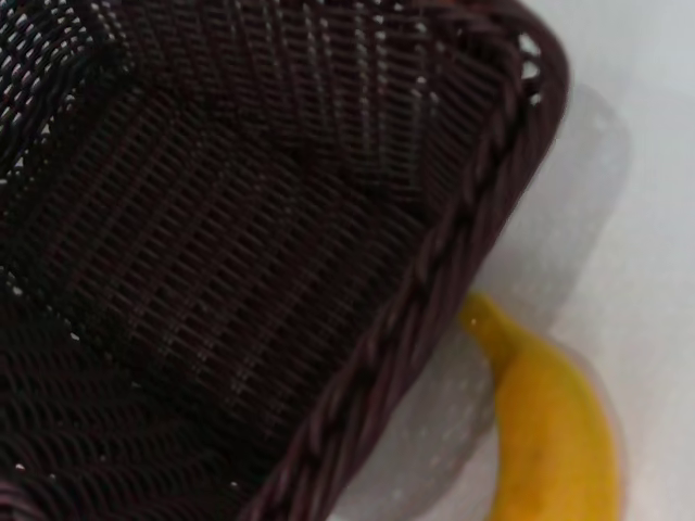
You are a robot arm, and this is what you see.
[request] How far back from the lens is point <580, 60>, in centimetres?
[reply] Relative to the camera, point <580, 60> sits at a depth of 29.5 cm.
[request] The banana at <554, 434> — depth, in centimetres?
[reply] Seen from the camera, the banana at <554, 434> lies at a depth of 23.2 cm.
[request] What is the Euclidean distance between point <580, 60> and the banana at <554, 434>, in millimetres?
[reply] distance from point <580, 60> to the banana at <554, 434> is roughly 166 mm
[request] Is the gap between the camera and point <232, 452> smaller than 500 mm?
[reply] Yep
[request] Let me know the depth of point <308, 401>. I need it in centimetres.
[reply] The camera is separated from point <308, 401> by 25.0 cm.
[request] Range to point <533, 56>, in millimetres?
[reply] The camera sees point <533, 56> at a depth of 169 mm.
